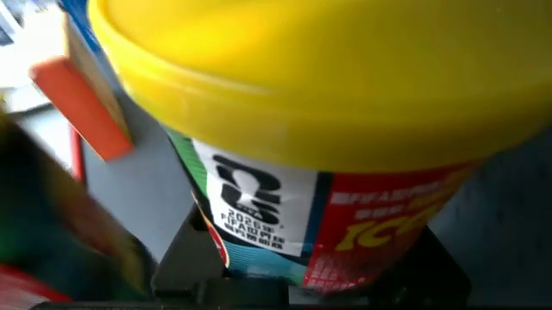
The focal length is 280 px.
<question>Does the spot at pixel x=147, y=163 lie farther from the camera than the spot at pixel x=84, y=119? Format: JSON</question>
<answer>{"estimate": true}</answer>
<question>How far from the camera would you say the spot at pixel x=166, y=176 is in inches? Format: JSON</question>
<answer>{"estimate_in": 13.3}</answer>
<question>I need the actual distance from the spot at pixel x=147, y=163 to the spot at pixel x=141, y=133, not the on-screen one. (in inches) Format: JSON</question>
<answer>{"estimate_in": 2.6}</answer>
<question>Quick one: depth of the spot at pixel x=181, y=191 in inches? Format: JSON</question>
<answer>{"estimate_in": 12.5}</answer>
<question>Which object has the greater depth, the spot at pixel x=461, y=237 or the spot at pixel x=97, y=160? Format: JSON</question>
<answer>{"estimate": "spot at pixel x=97, y=160"}</answer>
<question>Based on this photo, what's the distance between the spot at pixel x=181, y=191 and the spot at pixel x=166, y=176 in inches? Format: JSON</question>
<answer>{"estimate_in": 1.4}</answer>
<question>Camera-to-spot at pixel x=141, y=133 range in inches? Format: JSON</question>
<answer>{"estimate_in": 15.7}</answer>
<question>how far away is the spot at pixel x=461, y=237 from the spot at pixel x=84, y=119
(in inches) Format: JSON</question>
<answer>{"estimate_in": 15.0}</answer>
